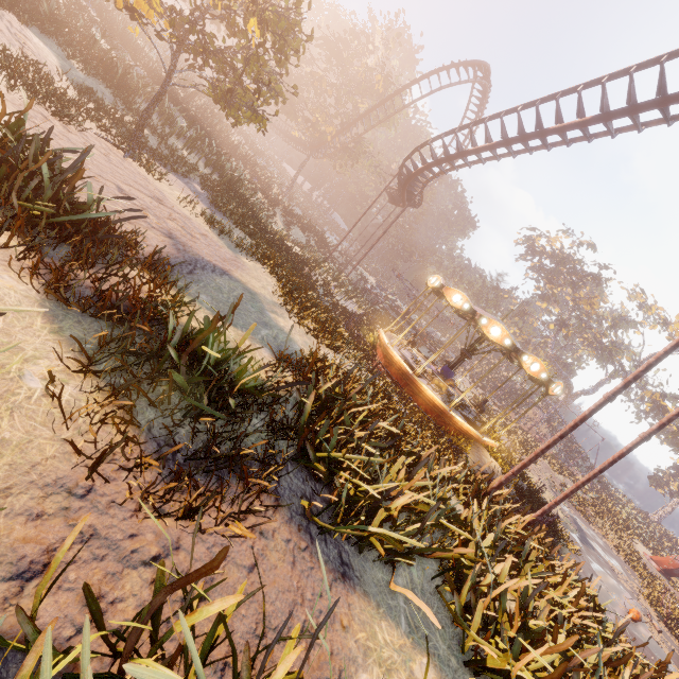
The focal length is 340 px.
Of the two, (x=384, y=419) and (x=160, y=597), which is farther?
(x=384, y=419)

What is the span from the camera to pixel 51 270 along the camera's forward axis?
398 centimetres

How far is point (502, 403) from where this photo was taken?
48.8m

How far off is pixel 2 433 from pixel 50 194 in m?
3.55

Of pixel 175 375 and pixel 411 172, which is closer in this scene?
pixel 175 375

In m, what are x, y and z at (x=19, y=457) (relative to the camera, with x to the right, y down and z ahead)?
(-2.31, 0.85, 2.45)

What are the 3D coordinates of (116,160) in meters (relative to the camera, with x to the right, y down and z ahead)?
(-5.90, -4.73, 8.98)

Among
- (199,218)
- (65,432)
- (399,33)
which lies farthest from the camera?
(399,33)

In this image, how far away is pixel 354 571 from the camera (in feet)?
12.6

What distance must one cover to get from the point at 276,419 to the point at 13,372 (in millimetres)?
2971

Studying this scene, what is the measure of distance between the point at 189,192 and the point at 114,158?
2921mm

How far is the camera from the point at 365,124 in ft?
127

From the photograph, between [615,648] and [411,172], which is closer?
[615,648]

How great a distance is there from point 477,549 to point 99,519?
5.14m

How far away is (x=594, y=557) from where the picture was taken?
65.8 feet

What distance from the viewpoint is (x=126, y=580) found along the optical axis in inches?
92.0

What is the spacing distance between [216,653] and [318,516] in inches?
72.3

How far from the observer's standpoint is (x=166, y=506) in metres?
2.91

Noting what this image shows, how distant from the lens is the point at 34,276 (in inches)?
153

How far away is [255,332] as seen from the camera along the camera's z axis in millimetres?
6844

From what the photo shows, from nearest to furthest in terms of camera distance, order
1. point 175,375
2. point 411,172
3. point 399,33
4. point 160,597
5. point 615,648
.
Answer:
point 160,597
point 175,375
point 615,648
point 411,172
point 399,33

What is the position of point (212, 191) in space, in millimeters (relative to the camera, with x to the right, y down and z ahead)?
(-5260, -6141, 14086)

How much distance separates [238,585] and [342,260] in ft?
136
